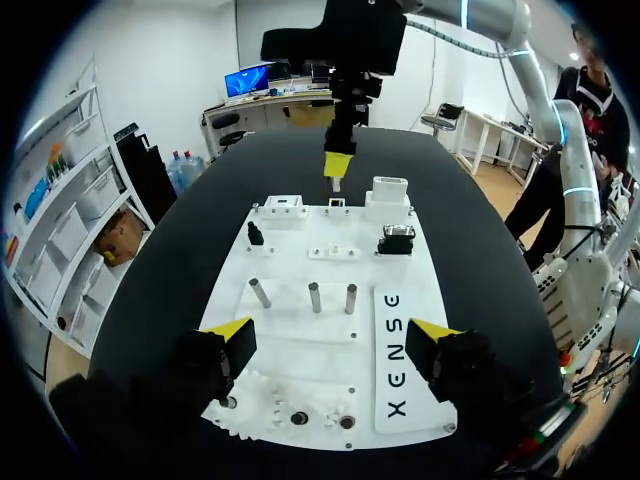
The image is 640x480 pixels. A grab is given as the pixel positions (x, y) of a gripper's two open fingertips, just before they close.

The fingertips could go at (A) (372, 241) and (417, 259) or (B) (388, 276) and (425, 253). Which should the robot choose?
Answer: A

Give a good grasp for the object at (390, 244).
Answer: [[363, 260], [421, 240]]

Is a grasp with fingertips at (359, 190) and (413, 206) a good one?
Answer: Yes

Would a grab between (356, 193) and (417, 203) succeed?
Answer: Yes

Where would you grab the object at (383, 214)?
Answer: [[361, 196], [413, 201]]

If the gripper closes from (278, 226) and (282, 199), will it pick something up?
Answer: Yes

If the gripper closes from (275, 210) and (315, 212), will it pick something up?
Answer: No

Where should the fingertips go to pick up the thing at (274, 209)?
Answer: [[256, 212], [314, 211]]

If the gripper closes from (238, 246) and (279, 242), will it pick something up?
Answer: Yes

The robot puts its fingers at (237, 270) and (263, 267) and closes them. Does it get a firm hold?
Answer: No

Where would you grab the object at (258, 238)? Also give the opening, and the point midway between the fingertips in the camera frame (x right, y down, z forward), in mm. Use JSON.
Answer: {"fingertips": [[238, 249], [278, 236]], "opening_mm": 53, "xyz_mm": [-86, -2, 244]}

